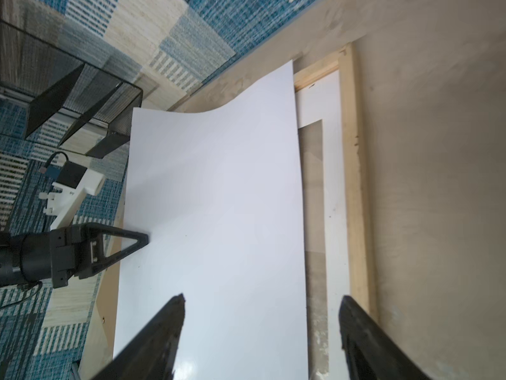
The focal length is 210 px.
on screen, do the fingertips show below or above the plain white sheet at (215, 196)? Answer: Below.
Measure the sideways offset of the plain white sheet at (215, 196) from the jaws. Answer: Left by 6.6 centimetres.
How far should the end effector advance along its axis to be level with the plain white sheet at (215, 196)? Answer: 22.2 centimetres.
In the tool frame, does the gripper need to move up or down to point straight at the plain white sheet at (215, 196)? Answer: Down.
